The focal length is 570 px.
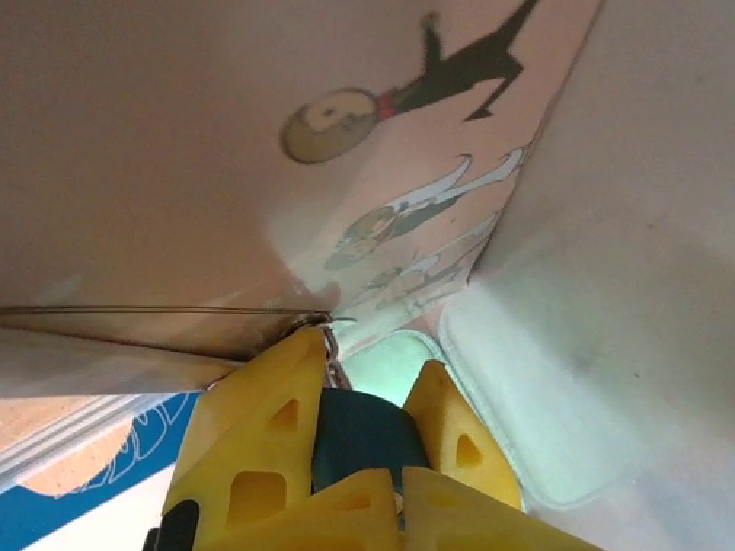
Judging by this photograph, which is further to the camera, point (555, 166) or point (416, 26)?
point (555, 166)

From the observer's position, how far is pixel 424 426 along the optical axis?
0.113 metres

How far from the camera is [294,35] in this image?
49mm

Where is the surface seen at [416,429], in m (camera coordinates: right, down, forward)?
(0.010, 0.031, 0.113)

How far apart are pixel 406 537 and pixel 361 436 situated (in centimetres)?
3.7

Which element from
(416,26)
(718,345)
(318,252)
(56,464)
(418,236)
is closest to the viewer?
(416,26)

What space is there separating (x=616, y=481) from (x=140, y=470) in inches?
32.31

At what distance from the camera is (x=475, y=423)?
0.365ft

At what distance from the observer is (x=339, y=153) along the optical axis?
70 mm

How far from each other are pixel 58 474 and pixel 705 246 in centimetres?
98.4

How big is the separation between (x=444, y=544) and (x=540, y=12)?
6.2cm

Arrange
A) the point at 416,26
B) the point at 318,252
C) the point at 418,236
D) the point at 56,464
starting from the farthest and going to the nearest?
the point at 56,464
the point at 418,236
the point at 318,252
the point at 416,26

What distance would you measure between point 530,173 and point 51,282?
0.082m

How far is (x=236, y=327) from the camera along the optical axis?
11.2 centimetres

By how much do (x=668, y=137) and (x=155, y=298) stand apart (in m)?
0.071

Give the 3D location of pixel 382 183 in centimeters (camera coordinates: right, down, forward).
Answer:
(0.2, -1.3, 8.4)

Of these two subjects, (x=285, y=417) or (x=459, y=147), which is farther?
(x=285, y=417)

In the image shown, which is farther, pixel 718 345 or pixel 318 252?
pixel 318 252

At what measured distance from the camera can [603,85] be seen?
0.234 feet

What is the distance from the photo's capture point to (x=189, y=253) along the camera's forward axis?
0.076m

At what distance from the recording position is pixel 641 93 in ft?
0.212

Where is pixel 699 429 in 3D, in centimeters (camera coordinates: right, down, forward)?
(5.8, 2.7, 9.5)

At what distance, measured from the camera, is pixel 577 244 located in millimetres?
106
